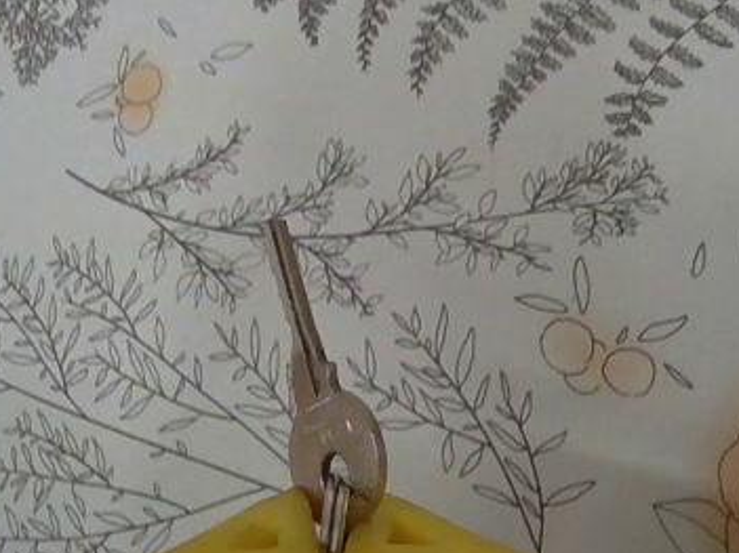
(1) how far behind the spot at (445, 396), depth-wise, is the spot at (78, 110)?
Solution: 3.4 cm.
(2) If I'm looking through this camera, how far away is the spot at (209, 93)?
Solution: 17.2 cm.
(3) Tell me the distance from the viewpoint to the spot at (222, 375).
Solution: 15.9 cm.
